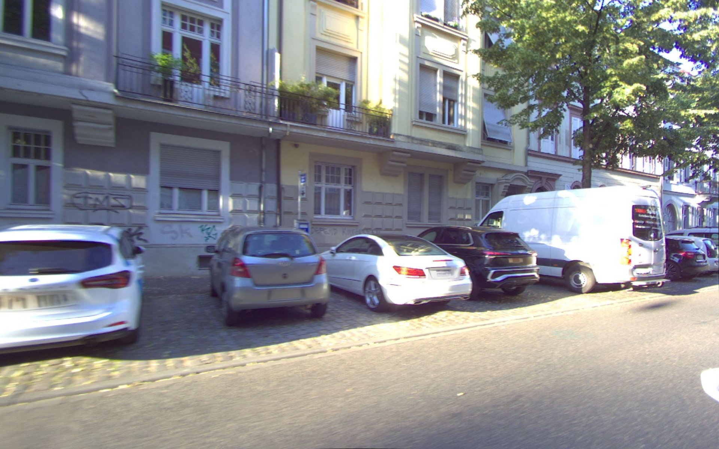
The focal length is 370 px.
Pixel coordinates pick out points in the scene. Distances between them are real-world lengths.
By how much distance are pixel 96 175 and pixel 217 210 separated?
122 inches

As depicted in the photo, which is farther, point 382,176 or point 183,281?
point 382,176

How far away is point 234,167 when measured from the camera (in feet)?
36.9

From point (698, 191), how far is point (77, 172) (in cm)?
3729

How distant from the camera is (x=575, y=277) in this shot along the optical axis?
9452 millimetres

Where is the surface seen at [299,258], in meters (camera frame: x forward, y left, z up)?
(5.83, 1.00, -0.48)

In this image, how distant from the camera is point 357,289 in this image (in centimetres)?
732

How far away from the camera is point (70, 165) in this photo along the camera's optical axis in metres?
9.26

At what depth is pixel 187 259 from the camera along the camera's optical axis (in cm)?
1050

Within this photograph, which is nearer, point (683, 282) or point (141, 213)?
point (141, 213)

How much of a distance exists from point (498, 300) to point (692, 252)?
927 cm

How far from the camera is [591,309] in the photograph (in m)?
7.34

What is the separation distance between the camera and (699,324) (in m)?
6.18

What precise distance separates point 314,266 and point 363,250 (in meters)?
1.75

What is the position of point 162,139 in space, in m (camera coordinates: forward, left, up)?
(10.27, 5.56, 2.36)

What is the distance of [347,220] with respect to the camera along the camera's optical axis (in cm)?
1316

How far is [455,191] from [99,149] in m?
12.5

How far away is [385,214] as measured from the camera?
45.9 ft

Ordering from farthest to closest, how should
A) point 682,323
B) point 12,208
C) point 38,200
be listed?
point 38,200
point 12,208
point 682,323

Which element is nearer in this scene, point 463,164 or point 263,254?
point 263,254

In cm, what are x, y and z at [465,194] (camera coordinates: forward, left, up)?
(1617, -452, 139)

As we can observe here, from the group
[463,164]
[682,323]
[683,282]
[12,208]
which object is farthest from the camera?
[463,164]

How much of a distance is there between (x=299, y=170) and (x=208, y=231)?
3.42 metres
